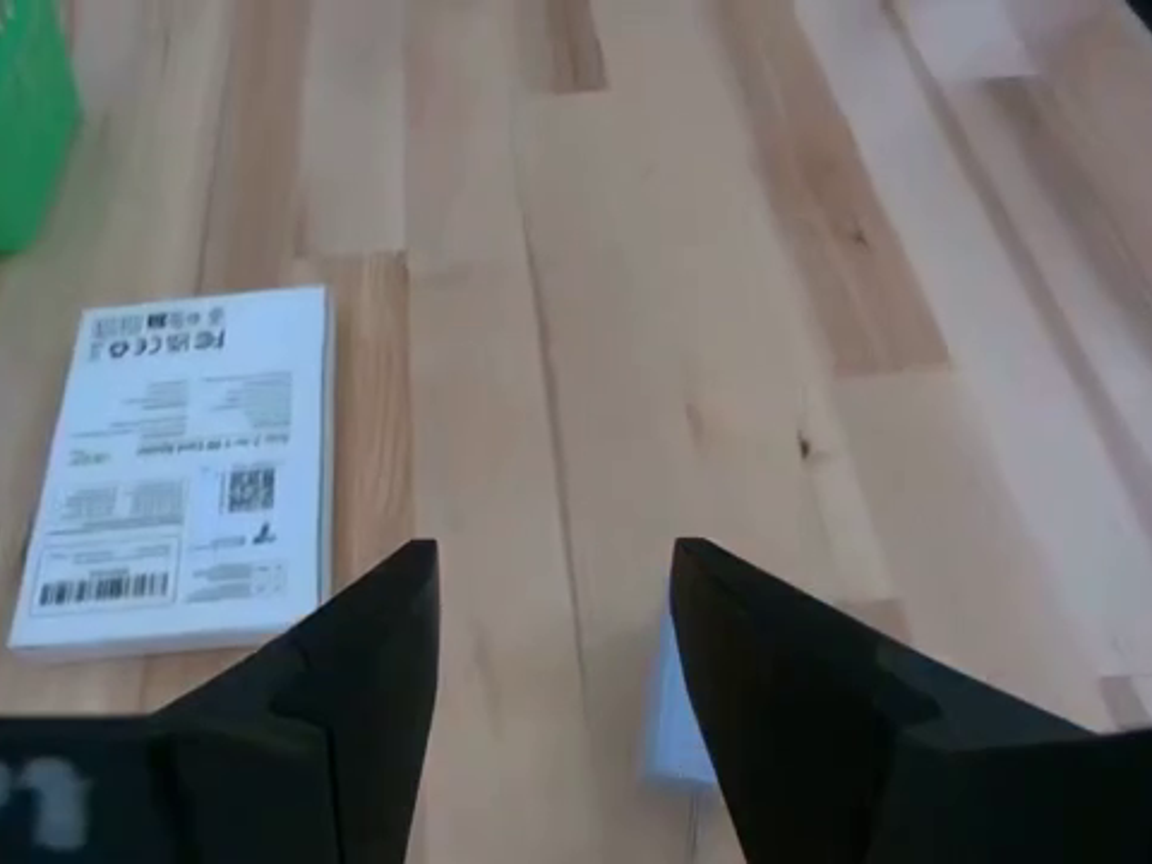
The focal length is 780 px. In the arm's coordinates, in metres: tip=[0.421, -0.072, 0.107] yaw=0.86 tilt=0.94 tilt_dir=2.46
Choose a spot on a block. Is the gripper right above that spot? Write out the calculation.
Block: at (673, 718)
Where the gripper would land: (549, 753)
Offset right in the picture ≈ 0.029 m
Offset up in the picture ≈ 0.003 m
Picture right, in the arm's axes = (cos(yaw), sin(yaw)) = (cos(0.86), sin(0.86)) = (0.652, 0.758)
Picture up, in the arm's axes = (-sin(yaw), cos(yaw)) = (-0.758, 0.652)
Move = offset right · picture right + offset up · picture up = 0.029 · (0.652, 0.758) + 0.003 · (-0.758, 0.652) = (0.017, 0.024) m
New position = tip + move = (0.421, -0.072) + (0.017, 0.024) = (0.438, -0.048) m
Distance to move = √(0.017² + 0.024²) = 0.029 m
Lined up (within 0.02 m)? 0.029 ≥ 0.02, so no
